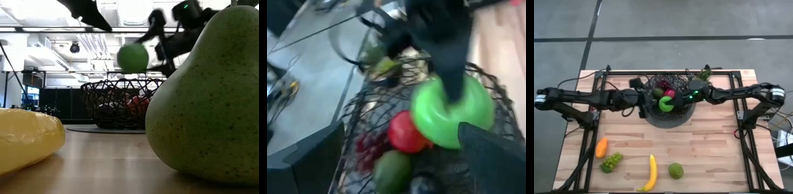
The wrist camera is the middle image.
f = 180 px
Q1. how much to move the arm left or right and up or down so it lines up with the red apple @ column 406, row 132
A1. Right 2.4 centimetres, down 10.8 centimetres.

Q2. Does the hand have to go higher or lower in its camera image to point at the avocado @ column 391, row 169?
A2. Down.

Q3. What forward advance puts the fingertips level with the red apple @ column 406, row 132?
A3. 17.5 centimetres.

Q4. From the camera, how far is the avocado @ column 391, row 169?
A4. 30.2 centimetres.

